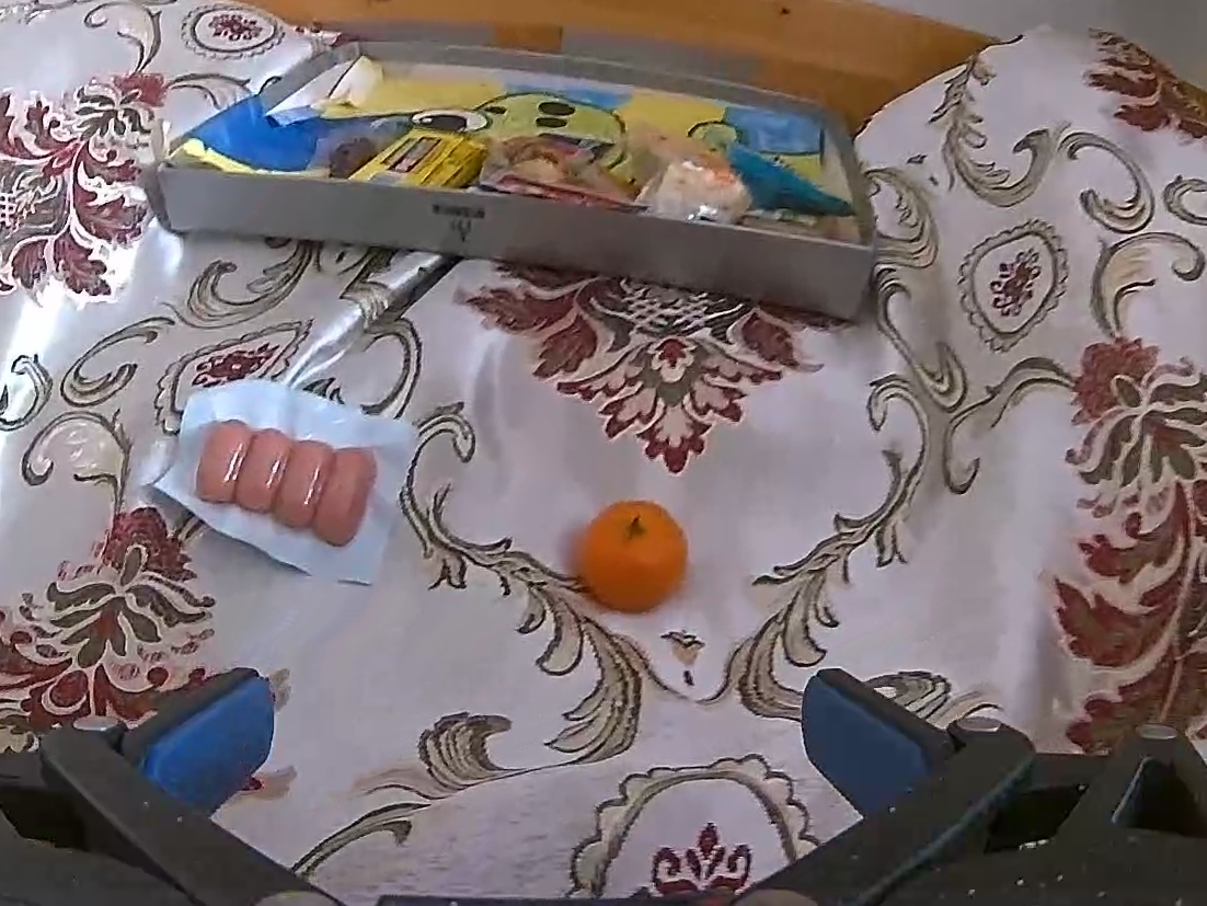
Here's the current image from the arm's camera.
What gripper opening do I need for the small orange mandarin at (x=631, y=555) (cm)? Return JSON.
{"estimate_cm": 3.9}
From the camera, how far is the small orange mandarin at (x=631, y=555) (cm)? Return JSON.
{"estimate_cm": 26.3}
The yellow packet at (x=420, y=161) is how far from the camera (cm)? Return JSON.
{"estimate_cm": 40.9}
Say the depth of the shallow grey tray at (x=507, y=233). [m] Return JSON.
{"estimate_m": 0.352}
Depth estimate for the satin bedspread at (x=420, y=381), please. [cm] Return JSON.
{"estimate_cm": 31.7}
